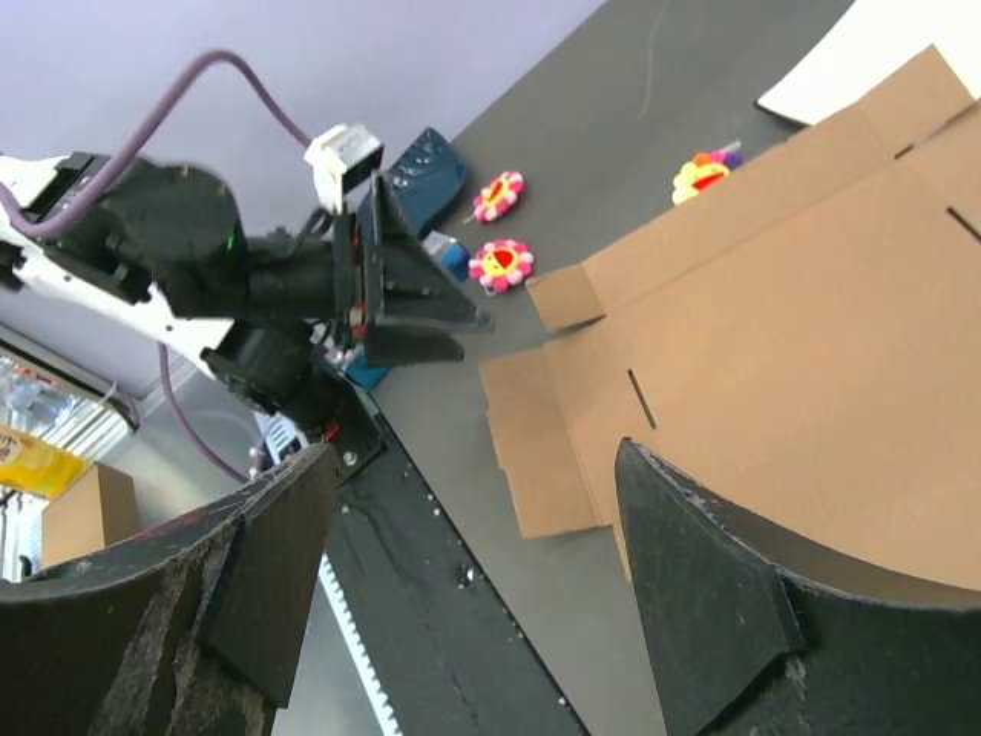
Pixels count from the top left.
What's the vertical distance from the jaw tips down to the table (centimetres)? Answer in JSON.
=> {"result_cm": 31.1}
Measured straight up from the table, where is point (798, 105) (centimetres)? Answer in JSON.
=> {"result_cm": 2.1}
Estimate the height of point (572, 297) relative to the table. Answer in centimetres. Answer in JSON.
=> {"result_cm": 2.1}
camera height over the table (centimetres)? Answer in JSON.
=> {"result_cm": 43.1}
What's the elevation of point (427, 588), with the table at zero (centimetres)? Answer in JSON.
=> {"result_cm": 0.0}
